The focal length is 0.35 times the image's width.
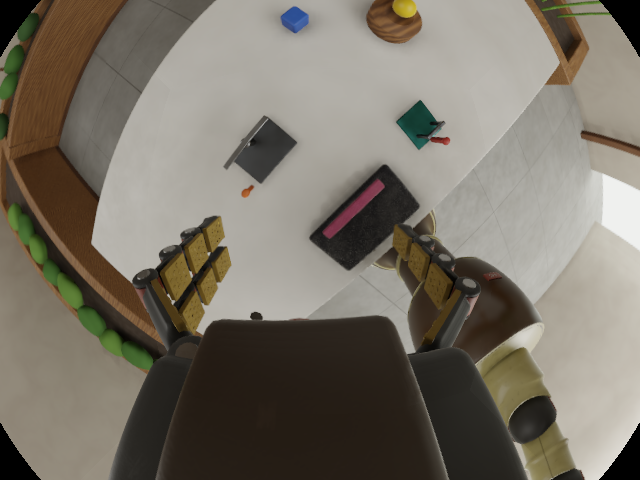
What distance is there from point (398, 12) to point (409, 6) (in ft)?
0.095

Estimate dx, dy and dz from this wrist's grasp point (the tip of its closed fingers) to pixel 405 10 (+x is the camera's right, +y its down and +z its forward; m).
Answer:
(0.175, -0.446, 0.073)

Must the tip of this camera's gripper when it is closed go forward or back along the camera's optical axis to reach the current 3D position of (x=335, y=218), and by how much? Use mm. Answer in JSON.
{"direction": "forward", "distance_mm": 343}

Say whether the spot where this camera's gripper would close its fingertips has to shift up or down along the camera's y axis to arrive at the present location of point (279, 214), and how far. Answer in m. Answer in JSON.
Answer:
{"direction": "up", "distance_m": 0.059}

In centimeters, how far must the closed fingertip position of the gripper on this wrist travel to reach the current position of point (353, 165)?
36.3

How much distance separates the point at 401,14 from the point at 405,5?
0.026m

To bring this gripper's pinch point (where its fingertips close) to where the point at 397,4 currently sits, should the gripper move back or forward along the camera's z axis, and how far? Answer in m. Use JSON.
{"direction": "forward", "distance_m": 0.068}

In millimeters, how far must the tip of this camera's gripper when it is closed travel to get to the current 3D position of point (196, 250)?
83

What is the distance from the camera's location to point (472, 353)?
36.2 centimetres

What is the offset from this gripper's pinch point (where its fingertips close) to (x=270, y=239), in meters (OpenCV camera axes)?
(-0.117, 0.001, 0.383)

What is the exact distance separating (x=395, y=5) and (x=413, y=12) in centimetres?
3.8

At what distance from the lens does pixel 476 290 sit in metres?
0.088

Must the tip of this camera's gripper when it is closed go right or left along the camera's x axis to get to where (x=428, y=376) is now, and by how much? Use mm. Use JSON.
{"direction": "right", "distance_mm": 33}

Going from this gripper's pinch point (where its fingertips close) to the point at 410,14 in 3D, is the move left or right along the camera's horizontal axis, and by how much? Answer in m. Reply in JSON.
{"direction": "right", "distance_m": 0.188}

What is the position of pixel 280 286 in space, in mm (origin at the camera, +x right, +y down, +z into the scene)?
(-113, 133, 619)

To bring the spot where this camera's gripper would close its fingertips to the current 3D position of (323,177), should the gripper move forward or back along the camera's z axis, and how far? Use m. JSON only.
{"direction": "forward", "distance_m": 0.321}

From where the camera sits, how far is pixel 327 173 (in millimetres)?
486

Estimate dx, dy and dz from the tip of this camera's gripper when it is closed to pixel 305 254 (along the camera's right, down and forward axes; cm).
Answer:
(-3.0, 4.0, 40.7)

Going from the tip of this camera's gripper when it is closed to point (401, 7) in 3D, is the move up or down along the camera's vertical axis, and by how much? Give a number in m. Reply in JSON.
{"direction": "up", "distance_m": 0.451}

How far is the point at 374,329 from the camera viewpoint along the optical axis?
30mm
